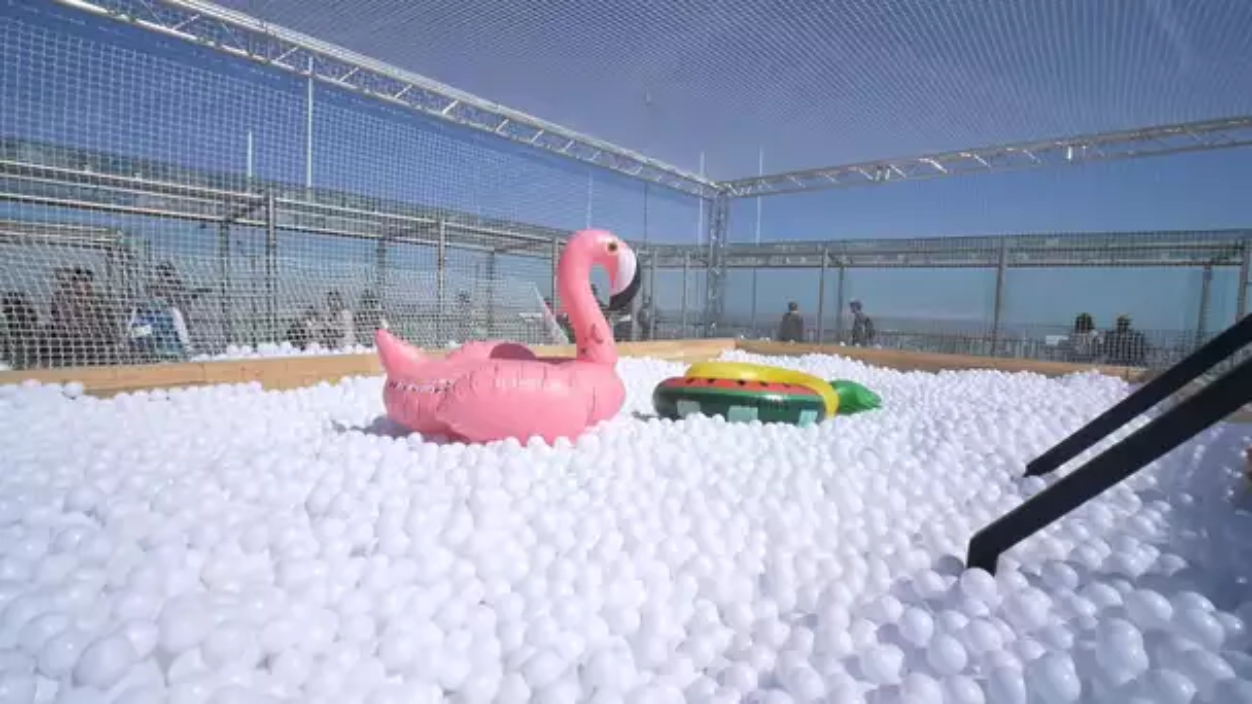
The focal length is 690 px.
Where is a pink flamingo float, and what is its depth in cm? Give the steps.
Location: (515, 371)
Opposite edges: (406, 427), (639, 285)
Size in the image = sqrt((639 - 406)**2 + (427 - 285)**2) = 273 px
Actual size ~ 129.9 cm
Depth = focal length * actual size / size in the image = 690 * 129.9 / 273 = 328.3 cm
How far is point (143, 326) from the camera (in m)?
4.734
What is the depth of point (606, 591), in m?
2.274
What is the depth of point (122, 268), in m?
4.748
